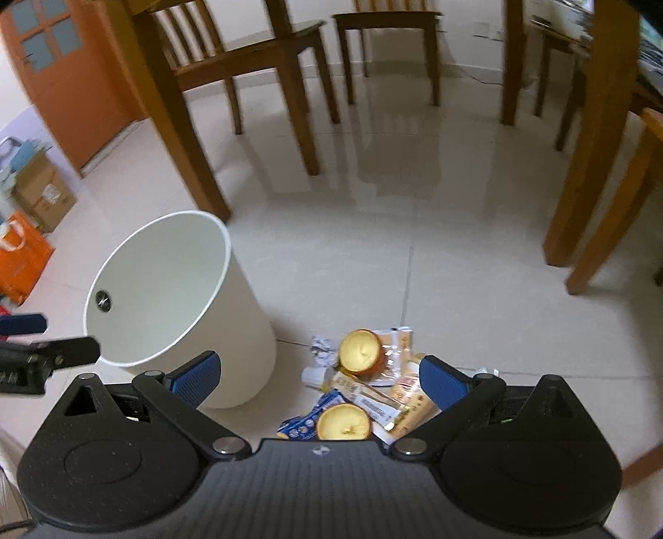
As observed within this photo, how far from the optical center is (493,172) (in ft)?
2.508

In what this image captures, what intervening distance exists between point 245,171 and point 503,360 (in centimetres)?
95.2

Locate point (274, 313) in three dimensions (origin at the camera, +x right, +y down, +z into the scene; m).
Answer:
(-0.121, 0.052, 0.609)

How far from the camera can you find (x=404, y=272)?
614 mm

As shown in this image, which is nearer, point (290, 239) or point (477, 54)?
point (290, 239)

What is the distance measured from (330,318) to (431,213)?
358mm

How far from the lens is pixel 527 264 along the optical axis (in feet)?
1.858

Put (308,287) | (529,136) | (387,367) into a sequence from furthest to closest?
(529,136) > (308,287) > (387,367)

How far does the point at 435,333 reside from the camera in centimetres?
52.1

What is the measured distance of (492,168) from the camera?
0.779 m

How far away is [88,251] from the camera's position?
31.77 inches

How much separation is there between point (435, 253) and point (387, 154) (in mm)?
433

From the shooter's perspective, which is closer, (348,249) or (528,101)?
(348,249)

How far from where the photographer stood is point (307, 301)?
61.3 centimetres

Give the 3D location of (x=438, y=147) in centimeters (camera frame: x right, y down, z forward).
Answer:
(33.1, -45.2, 87.9)

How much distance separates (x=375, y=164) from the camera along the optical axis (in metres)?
0.862

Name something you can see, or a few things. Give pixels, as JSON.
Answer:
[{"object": "blue wrapper", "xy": [307, 421]}, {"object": "orange bag", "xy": [21, 257]}, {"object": "orange door", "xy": [62, 71]}, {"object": "white bin", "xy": [174, 307]}, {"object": "cream snack bar wrapper", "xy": [369, 400]}]

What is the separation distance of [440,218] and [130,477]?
0.733m
